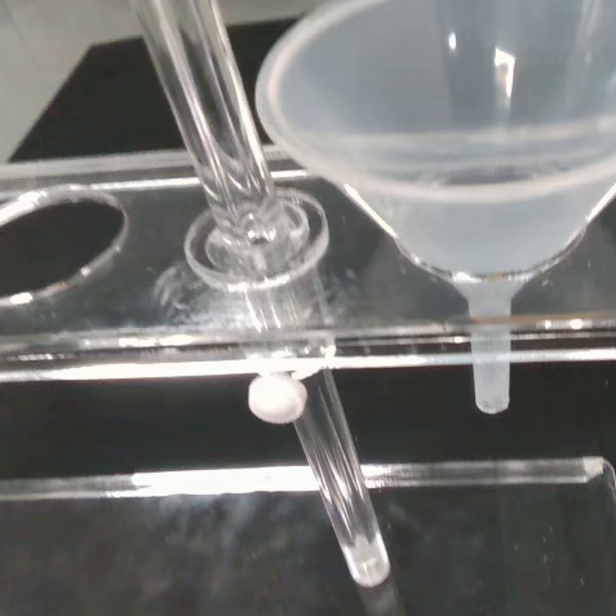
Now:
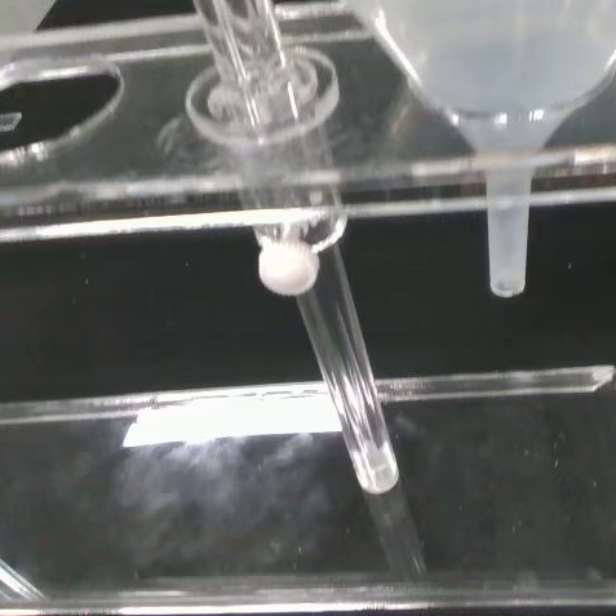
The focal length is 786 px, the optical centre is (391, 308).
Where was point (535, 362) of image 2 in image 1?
[528, 449]
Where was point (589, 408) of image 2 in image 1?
[579, 499]
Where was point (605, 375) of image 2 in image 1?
[595, 466]
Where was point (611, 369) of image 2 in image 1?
[601, 461]
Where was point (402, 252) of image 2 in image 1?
hidden
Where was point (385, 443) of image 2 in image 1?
[377, 535]
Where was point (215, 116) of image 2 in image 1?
[211, 261]
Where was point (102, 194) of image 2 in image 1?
[101, 345]
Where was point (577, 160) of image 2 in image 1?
[546, 326]
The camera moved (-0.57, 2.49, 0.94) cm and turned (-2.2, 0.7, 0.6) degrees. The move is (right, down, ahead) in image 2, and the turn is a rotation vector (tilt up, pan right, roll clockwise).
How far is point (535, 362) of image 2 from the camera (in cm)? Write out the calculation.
Match in image 1: (528, 449)
Lens distortion: small
Without the rotation = (528, 449) rotated by (2.2, -0.7, -0.6) degrees = (519, 416)
Disparity in y = 416 - 362 = 54 px
Pixels from centre = 416 - 308 = 108 px
Depth = (focal length * move down - pixels from centre * move ahead) / disparity = (786 * 2.49 - 108 * 0.94) / 54 = (1957.14 - 101.52) / 54 = 1855.62 / 54 = 34.4 cm
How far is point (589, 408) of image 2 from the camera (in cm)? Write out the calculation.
Match in image 1: (579, 499)
Lens distortion: small
Without the rotation = (579, 499) rotated by (2.2, -0.7, -0.6) degrees = (569, 465)
Disparity in y = 465 - 408 = 57 px
Pixels from centre = 465 - 308 = 157 px
Depth = (focal length * move down - pixels from centre * move ahead) / disparity = (786 * 2.49 - 157 * 0.94) / 57 = (1957.14 - 147.58) / 57 = 1809.56 / 57 = 31.7 cm
